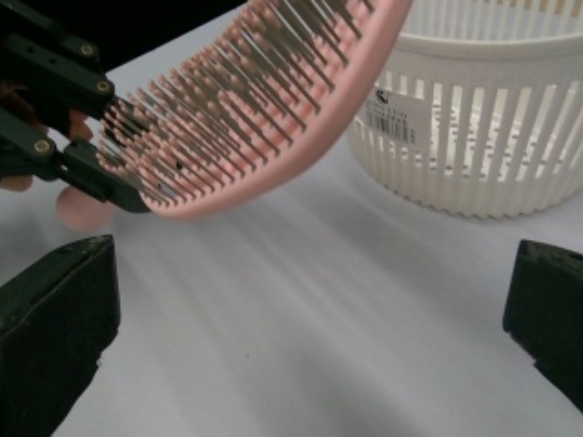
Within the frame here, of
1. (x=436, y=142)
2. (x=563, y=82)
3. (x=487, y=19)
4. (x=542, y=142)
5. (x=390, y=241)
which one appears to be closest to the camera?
(x=563, y=82)

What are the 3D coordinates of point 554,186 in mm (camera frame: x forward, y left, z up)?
(198, -127, 15)

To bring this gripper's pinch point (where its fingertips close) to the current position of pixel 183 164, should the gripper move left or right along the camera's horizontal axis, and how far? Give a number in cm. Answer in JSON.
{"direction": "left", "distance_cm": 3.7}

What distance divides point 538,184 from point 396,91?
3.23 inches

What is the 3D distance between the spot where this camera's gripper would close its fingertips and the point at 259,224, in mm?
139

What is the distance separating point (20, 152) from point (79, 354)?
115 millimetres

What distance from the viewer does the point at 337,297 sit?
0.673 ft

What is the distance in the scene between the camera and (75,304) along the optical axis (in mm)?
68

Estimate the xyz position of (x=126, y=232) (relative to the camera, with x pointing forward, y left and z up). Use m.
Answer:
(0.269, 0.114, -0.010)

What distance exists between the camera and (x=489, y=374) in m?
0.169

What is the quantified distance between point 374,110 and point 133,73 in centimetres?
32.7

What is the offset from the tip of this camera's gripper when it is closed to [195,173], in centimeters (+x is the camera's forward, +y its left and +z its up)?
(0.3, 3.1, 2.0)

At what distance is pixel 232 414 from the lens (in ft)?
0.579

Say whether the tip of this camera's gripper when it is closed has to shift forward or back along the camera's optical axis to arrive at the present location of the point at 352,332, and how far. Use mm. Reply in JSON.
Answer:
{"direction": "forward", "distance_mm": 79}

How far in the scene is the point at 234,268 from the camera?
230mm

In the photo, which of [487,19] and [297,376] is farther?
[487,19]

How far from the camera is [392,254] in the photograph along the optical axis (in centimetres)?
21.7

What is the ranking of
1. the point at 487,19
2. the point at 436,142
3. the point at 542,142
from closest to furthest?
the point at 542,142
the point at 436,142
the point at 487,19

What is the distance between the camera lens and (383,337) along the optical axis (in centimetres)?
18.7

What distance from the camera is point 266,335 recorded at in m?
0.198

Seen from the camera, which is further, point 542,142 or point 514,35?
point 514,35

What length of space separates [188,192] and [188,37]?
0.415 metres

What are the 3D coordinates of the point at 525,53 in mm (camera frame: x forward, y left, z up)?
(144, -83, 58)

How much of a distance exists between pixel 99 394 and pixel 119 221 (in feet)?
0.404

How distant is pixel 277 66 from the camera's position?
0.095 m

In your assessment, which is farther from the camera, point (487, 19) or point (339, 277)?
point (487, 19)
